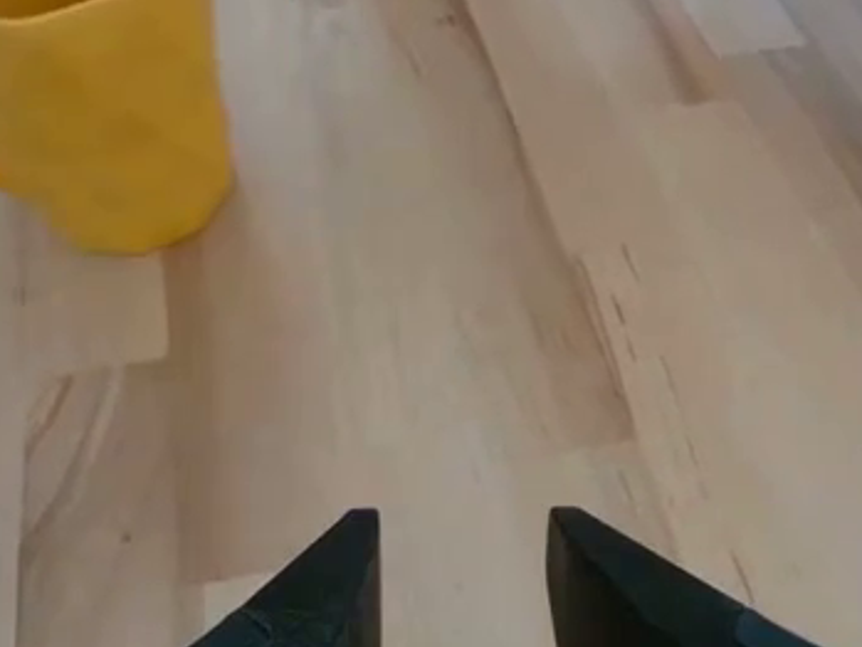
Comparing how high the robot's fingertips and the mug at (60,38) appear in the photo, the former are lower.
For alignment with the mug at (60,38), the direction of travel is left.
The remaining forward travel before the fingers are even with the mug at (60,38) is 4.9 in.
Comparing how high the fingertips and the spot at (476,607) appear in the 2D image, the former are higher.
